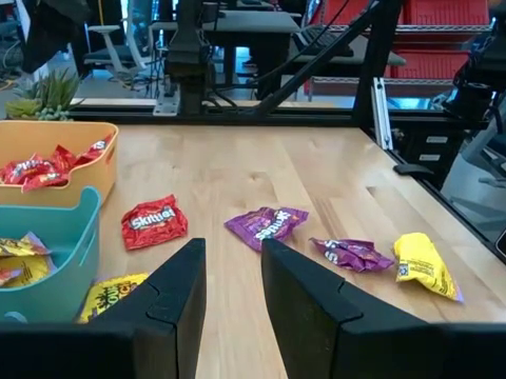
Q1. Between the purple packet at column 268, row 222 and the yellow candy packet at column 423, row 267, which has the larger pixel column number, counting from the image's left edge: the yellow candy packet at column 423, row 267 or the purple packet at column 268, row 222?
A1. the yellow candy packet

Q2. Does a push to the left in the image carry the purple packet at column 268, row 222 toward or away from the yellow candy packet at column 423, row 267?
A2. away from

